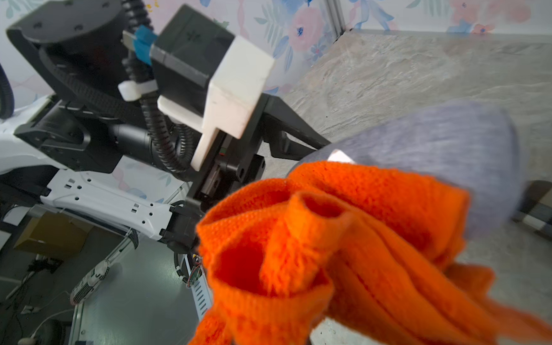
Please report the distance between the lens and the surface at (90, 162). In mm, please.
approximately 203 millimetres

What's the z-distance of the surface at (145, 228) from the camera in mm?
approximately 405 millimetres

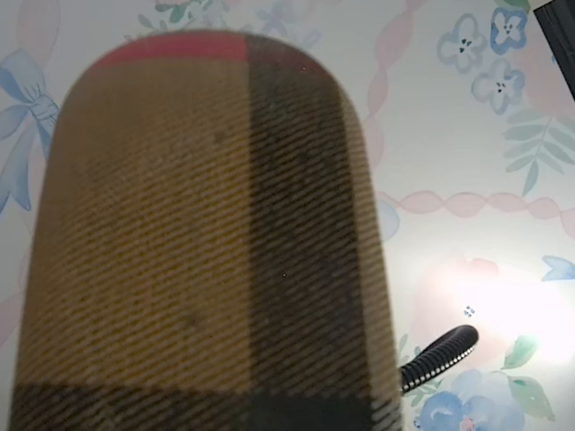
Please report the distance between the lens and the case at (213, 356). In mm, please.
approximately 78 millimetres

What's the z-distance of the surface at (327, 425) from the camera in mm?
approximately 78 millimetres

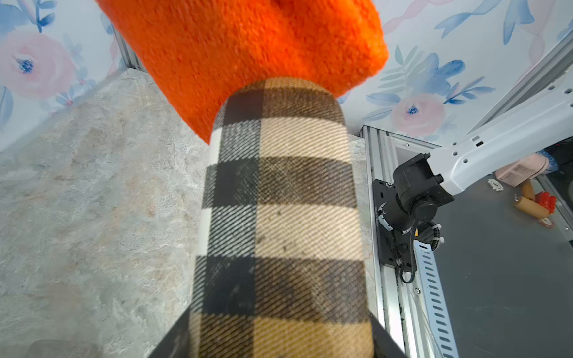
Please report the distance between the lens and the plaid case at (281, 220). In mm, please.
approximately 71 millimetres

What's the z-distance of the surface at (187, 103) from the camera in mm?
approximately 108 millimetres

